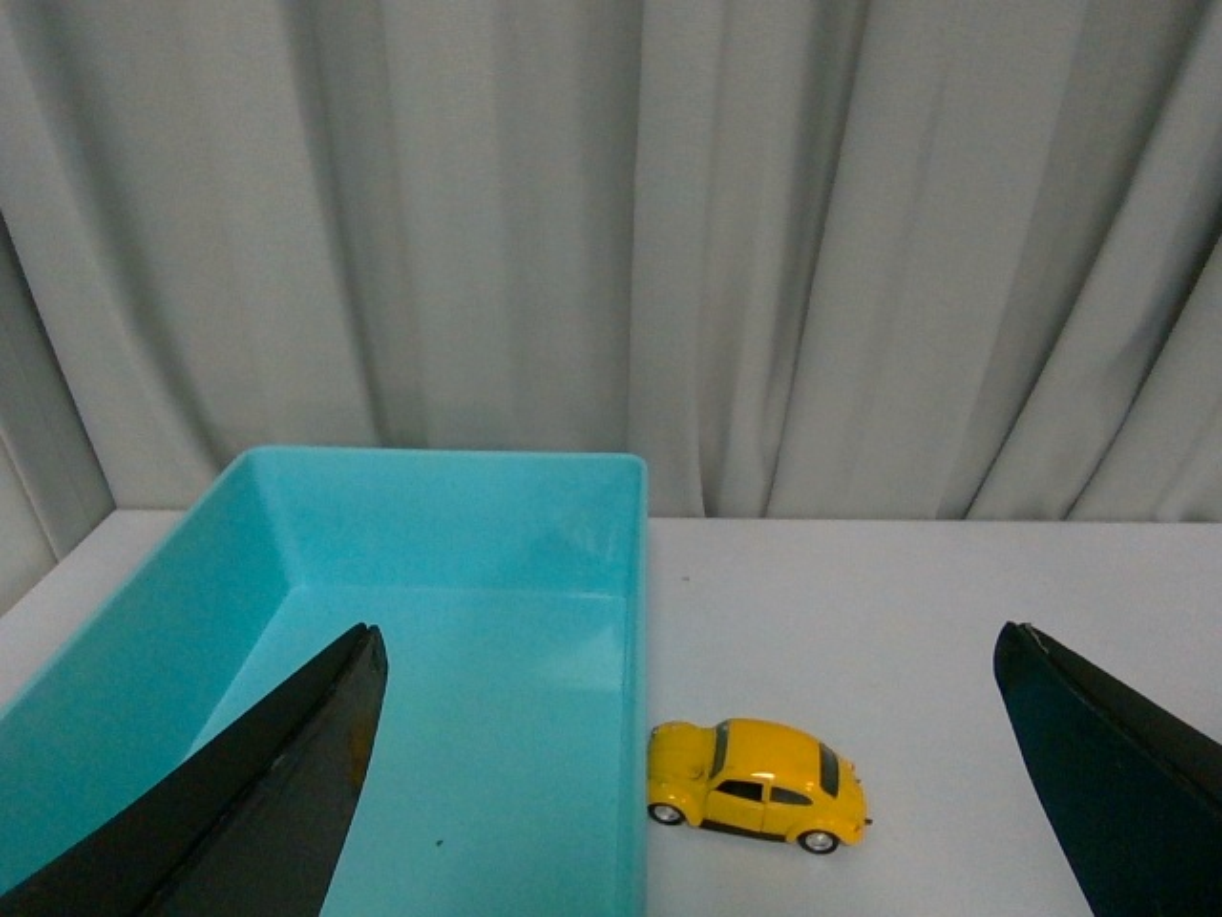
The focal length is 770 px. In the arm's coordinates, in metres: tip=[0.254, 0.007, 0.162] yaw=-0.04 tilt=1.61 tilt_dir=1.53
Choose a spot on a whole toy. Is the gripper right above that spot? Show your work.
Whole toy: pixel (755, 782)
Spot straight below the gripper: below the picture
Error right in the picture ≈ 0.060 m
Error up in the picture ≈ 0.153 m
Picture right, in the arm's axes = (cos(yaw), sin(yaw)) = (cos(-0.04), sin(-0.04)) = (0.999, -0.040)
Picture up, in the arm's axes = (-sin(yaw), cos(yaw)) = (0.040, 0.999)
Move = error right · picture right + error up · picture up = 0.060 · (0.999, -0.040) + 0.153 · (0.040, 0.999) = (0.066, 0.150) m
Goal = tip + move = (0.254, 0.007) + (0.066, 0.150) = (0.320, 0.157) m
Length of the move = √(0.066² + 0.150²) = 0.164 m
Lined up (within 0.02 m)? 0.164 ≥ 0.02, so no
